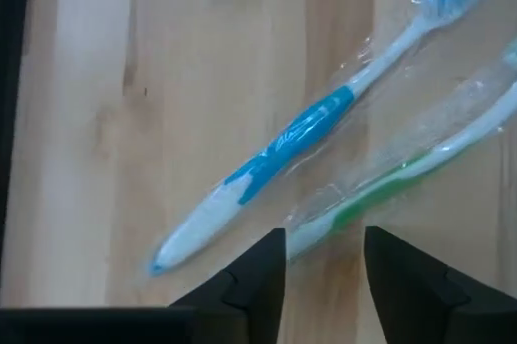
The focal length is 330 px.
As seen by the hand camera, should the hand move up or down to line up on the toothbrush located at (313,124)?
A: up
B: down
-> A
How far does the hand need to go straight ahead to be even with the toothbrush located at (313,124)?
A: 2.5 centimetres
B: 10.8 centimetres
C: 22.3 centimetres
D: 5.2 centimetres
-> A
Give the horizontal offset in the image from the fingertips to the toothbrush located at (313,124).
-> 0.5 centimetres to the left
